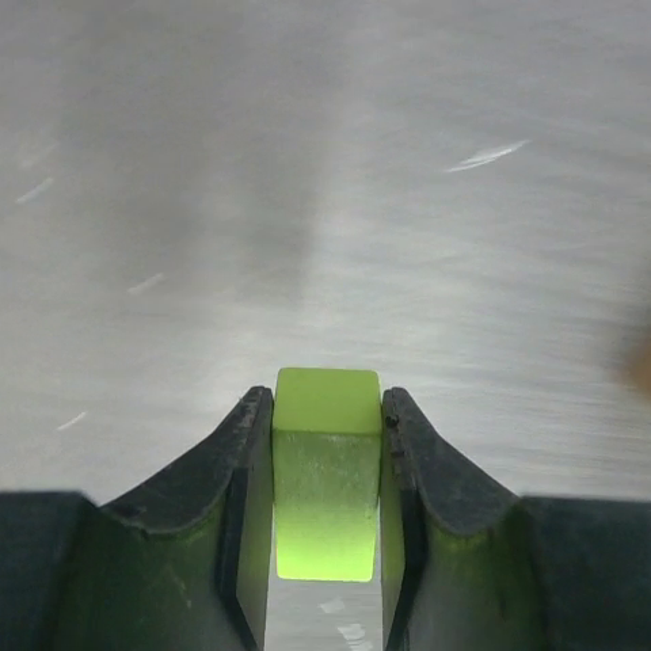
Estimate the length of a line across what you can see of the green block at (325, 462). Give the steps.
Actual span ≈ 5.3 cm
Edges: (321, 579), (329, 369)
Span in the image = √((329 - 321)² + (579 - 369)²) = 210 px
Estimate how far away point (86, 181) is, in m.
0.23
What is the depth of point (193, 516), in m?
0.07
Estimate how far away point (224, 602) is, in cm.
7.3
